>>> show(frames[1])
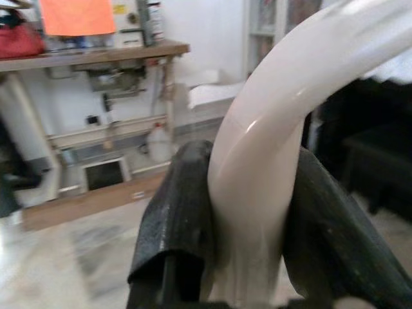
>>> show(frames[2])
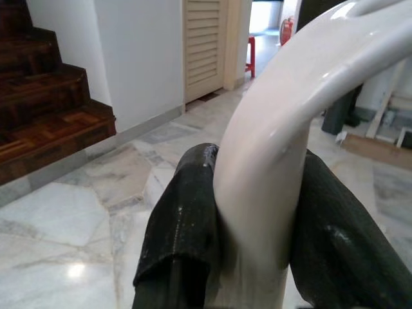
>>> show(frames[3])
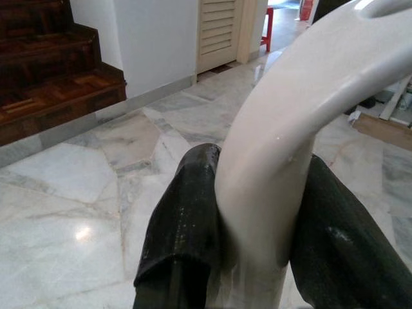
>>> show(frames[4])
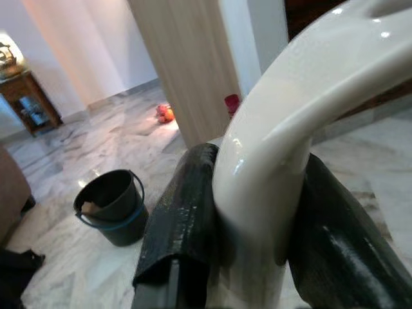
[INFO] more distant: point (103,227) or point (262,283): point (103,227)
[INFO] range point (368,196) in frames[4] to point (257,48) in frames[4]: 721 mm
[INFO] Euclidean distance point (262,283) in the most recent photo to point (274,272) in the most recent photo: 6 mm
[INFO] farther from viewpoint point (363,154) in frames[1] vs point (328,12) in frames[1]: point (363,154) in frames[1]
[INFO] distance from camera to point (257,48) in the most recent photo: 1046 mm
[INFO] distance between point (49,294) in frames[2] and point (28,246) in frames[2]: 214 mm
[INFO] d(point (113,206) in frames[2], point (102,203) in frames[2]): 51 mm
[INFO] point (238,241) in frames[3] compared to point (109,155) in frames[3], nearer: point (238,241) in frames[3]
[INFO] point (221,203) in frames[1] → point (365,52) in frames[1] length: 51 mm
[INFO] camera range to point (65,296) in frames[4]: 1052 mm
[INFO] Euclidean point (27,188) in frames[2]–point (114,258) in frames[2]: 554 mm
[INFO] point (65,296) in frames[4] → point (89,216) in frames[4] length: 343 mm
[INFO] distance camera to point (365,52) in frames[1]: 64 mm
